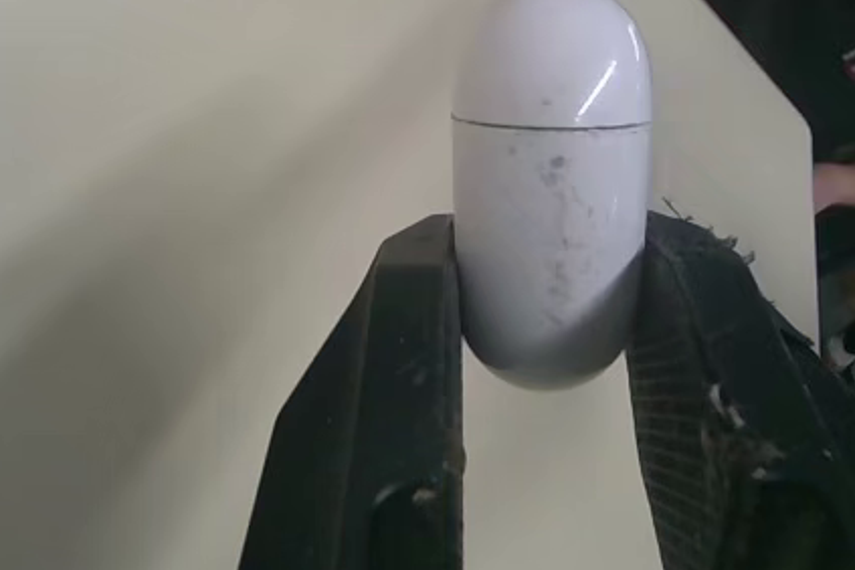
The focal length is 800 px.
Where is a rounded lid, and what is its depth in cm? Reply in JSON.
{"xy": [552, 59], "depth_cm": 7.5}
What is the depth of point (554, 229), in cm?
7.6
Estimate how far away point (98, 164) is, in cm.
17.2
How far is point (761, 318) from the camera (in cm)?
7.0
